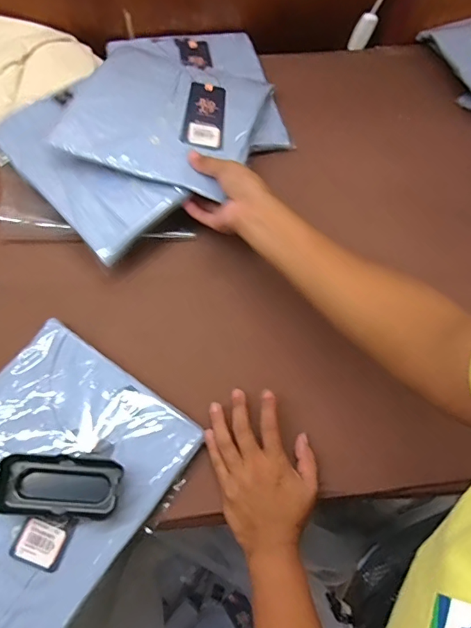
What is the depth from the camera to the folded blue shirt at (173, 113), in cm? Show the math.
Edges: (74, 93), (249, 148)
True size across the line of sight ≈ 22.5 cm
Size in the image = sqrt((249 - 74)^2 + (148 - 93)^2) = 183 px
Focal length ≈ 450 px
Depth = focal length * true size / size in the image = 450 * 22.5 / 183 = 55.3 cm
